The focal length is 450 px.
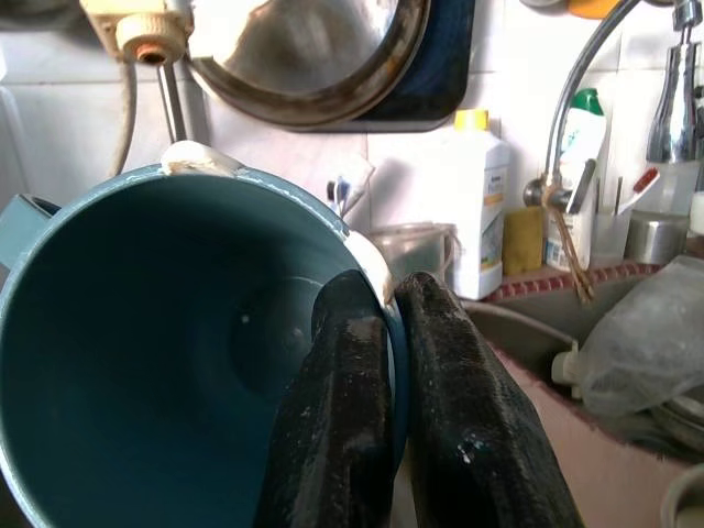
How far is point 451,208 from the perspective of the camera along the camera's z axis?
1.737ft

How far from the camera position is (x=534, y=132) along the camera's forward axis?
2.013 ft

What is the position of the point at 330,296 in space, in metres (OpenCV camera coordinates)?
(-0.004, 0.006, 0.082)

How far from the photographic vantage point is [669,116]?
44.7 centimetres

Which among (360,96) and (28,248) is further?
(360,96)

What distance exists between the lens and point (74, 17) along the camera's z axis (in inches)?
16.19

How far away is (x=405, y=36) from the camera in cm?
45.3

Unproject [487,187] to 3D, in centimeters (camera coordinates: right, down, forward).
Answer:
(15.3, -8.5, 50.6)

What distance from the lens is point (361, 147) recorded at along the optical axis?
21.64 inches

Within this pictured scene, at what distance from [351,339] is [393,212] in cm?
52.6

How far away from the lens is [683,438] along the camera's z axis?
19.96 inches

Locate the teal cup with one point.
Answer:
(166, 352)

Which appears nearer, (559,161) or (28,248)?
(28,248)

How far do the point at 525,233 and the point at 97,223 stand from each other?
60.7 centimetres

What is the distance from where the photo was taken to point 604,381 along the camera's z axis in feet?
1.777

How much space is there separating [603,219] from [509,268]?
146mm

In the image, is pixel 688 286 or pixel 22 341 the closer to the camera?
pixel 22 341

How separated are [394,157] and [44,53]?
38.5 centimetres
